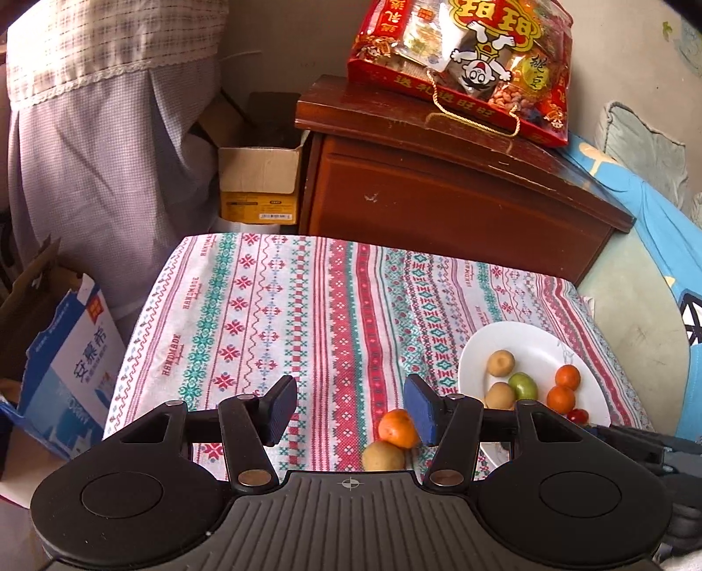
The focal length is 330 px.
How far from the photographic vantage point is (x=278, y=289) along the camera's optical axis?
324mm

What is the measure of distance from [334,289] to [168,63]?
0.37 meters

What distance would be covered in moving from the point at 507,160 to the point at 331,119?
191 mm

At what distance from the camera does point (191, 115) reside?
35.8 centimetres

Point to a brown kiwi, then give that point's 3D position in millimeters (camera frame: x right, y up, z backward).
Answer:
(383,457), at (21, -104, -204)

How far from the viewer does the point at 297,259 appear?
34.7cm

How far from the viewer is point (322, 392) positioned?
252 millimetres

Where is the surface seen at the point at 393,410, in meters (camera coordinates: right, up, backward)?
(0.031, -0.080, -0.237)

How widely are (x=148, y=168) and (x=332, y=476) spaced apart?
442 millimetres

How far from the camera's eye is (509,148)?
1.120 ft

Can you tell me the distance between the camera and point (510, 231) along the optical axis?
1.264 ft

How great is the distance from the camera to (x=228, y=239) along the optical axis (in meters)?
0.34

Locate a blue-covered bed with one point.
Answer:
(658, 229)

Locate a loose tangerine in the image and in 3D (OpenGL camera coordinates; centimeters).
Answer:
(397, 428), at (3.2, -8.9, -22.1)

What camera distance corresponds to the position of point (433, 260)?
38.6 cm

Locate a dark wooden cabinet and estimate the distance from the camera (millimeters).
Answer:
(439, 185), 343 millimeters

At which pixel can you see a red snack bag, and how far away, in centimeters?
(465, 62), 38.0 centimeters

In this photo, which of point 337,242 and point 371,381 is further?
point 337,242

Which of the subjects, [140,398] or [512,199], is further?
[512,199]

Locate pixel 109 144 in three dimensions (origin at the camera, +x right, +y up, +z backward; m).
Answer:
(-0.316, 0.207, -0.300)

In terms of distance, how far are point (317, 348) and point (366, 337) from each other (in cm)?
4.8

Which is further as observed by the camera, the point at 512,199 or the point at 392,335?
the point at 512,199

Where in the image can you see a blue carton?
(70, 369)
